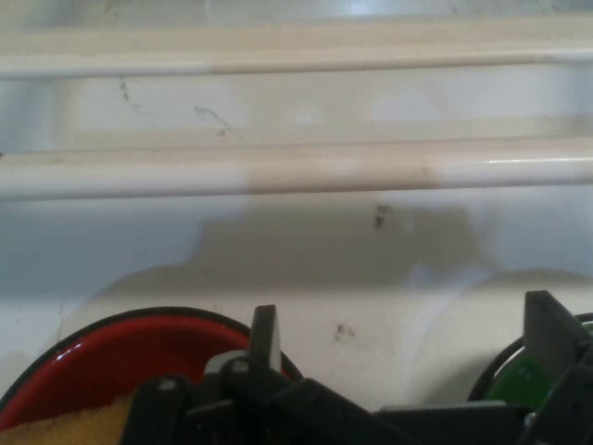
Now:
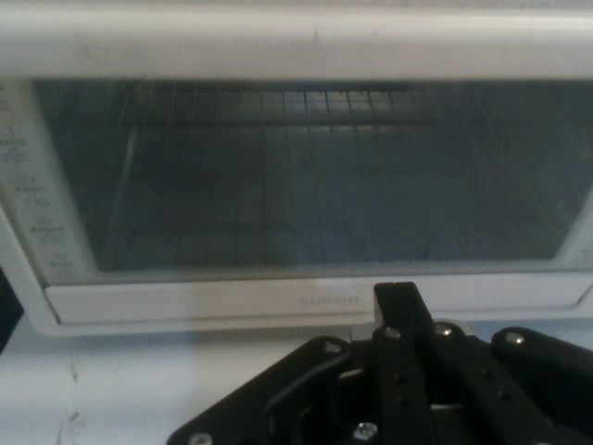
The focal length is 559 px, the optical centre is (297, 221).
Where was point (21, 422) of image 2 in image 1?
[54, 17]
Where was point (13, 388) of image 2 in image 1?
out of view
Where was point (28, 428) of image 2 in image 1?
[61, 22]
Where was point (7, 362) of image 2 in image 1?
out of view
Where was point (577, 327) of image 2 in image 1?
out of view
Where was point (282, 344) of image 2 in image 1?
out of view
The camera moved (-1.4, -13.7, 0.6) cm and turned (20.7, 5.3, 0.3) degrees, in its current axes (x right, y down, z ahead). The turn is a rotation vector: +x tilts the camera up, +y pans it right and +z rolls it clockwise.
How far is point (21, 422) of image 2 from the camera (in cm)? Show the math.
Match in image 1: (54, 17)
Lens distortion: small
Without the rotation = (54, 17) rotated by (-20.7, -5.3, -0.3) degrees = (7, 225)
Shift in y = 225 − 422 = -197 px
Pixels from centre = 225 − 221 = 4 px
Depth = (focal length × move down − pixels from centre × move ahead) / shift = (559 × (-13.7) − 4 × 0.6) / (-197) = (-7658.3 − 2.4) / (-197) = -7660.7 / (-197) = 38.9 cm
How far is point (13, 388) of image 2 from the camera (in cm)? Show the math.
Match in image 1: out of view, so can't triangulate
Depth by eye ≈ 41.3 cm
